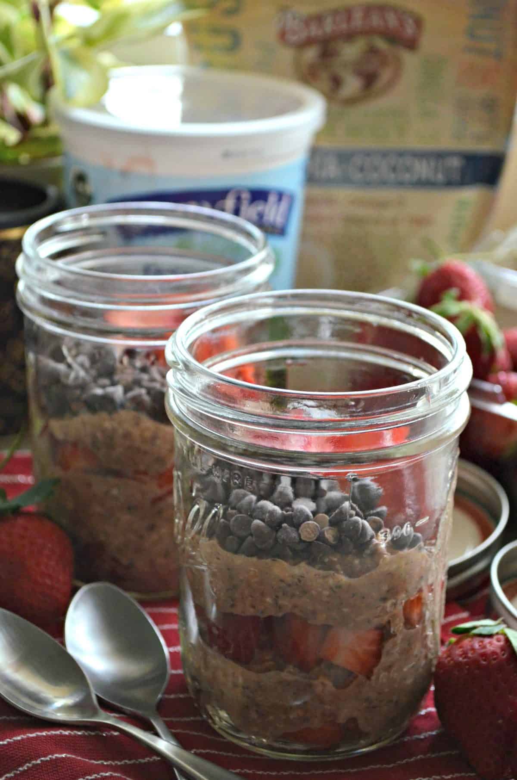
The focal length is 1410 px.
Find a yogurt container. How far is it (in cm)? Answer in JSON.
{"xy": [198, 147], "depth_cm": 53.9}
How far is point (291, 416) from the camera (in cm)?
38.9
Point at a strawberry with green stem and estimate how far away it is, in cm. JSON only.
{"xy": [476, 334], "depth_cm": 53.5}
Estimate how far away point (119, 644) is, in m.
0.445
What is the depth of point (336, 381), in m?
0.455
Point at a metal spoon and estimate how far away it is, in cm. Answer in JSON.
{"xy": [119, 651], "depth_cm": 44.3}
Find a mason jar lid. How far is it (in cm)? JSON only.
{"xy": [475, 528], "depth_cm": 50.6}
